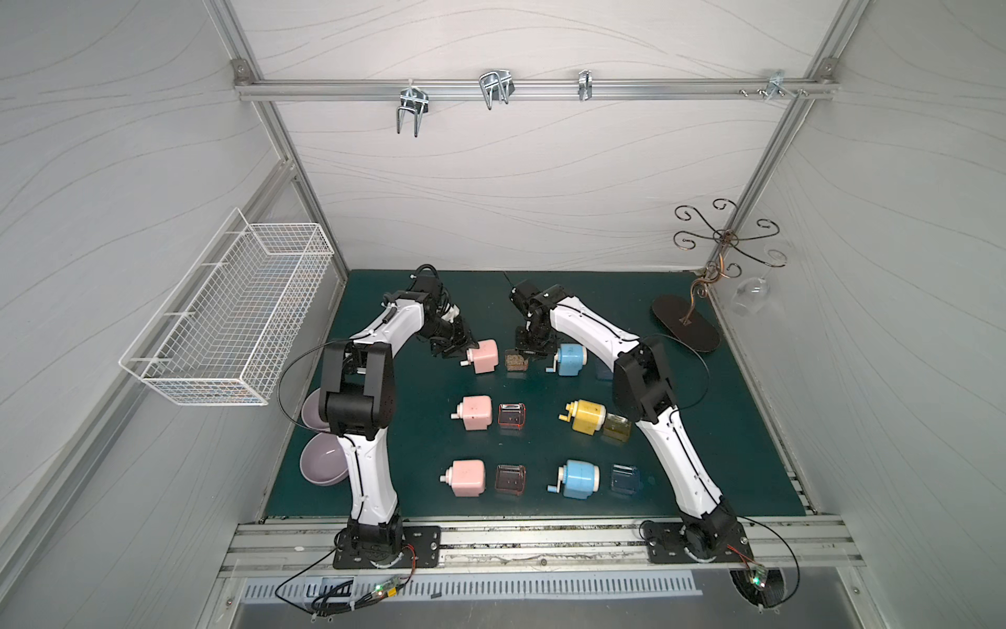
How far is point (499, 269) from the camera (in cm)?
125.1
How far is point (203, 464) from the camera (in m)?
0.69
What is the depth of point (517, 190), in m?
1.05
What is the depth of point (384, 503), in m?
0.64
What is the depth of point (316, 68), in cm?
81.4
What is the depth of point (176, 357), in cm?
60.7
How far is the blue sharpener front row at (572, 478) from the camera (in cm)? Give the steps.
Edge pixels: (572, 458), (572, 499)
Real size: about 7.9 cm
Apparent size = 499 - 458 = 41 px
Focal length: about 380 px
Distance from the camera = focal length * real size / apparent size = 380 * 7.9 / 41 = 73.2 cm
